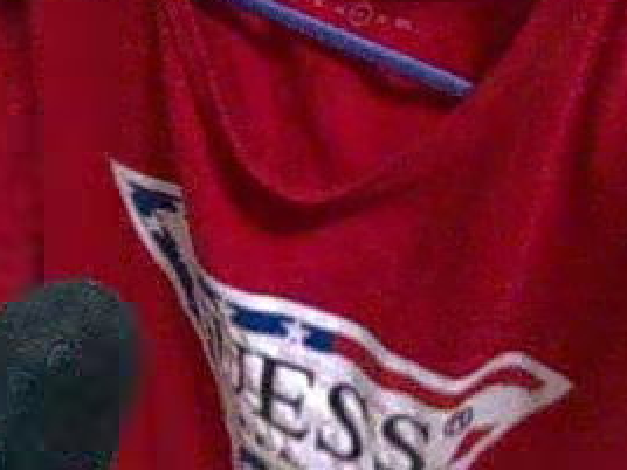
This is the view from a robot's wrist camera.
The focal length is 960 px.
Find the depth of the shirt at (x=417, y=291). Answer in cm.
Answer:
33.5cm
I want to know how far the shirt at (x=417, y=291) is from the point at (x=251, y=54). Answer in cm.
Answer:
10.2cm
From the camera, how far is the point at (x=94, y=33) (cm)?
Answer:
36.3cm
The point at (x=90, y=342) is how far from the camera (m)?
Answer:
0.087m
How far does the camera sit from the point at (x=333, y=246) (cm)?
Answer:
34.2cm
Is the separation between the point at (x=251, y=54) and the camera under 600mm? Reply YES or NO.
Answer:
YES
